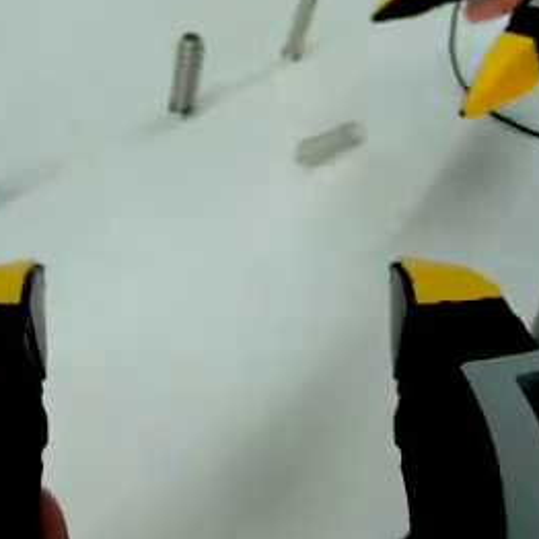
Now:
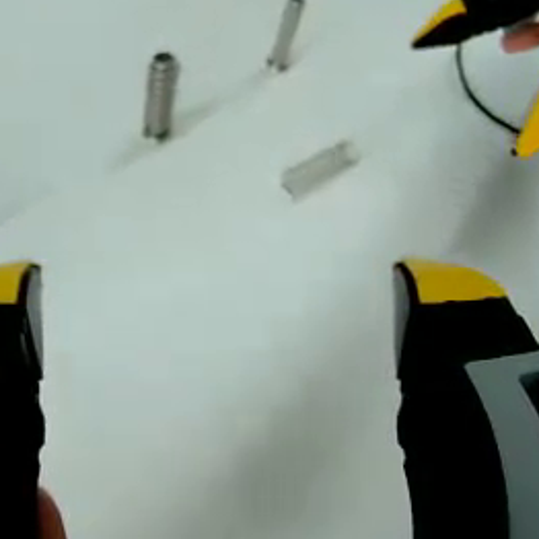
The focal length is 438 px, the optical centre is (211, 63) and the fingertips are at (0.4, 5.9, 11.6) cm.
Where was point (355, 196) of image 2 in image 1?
[362, 175]
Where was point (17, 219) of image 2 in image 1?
[51, 181]
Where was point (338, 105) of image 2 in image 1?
[347, 92]
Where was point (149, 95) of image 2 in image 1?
[176, 72]
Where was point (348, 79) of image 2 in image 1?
[356, 68]
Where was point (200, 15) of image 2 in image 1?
[217, 6]
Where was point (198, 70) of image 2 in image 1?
[218, 53]
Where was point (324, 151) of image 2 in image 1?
[334, 129]
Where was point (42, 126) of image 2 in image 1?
[74, 100]
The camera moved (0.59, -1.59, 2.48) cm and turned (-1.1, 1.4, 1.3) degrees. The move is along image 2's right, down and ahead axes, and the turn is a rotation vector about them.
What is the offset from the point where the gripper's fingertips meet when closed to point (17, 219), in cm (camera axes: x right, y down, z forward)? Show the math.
In image 1: (51, 181)
Lens distortion: too large to triangulate
Depth by eye: about 19.5 cm
Right of the camera: about -9.8 cm
Down from the camera: about 7.8 cm
Offset = (right, down, depth) - fingertips = (-9.8, 7.8, 19.5) - (0.4, 5.9, 11.6) = (-10.2, 1.9, 7.9) cm
Is that point where the fingertips would close? no
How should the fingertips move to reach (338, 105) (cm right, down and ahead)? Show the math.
In image 1: (347, 92)
Lens distortion: small
With the camera's turn undone = (347, 92) rotated by (1.1, -1.4, -1.3) degrees = (336, 80)
Shift in y = 80 - 105 = -25 px
Pixels from centre = 80 - 63 = 17 px
Depth = (focal length * move down - pixels from centre * move ahead) / shift = (438 * (-1.59) - 17 * 2.48) / (-25) = (-696.42 - 42.16) / (-25) = -738.58 / (-25) = 29.5 cm
Right of the camera: about 8.8 cm
Down from the camera: about 2.9 cm
Offset = (right, down, depth) - fingertips = (8.8, 2.9, 29.5) - (0.4, 5.9, 11.6) = (8.4, -3.0, 17.9) cm
Is that point where the fingertips would close? no
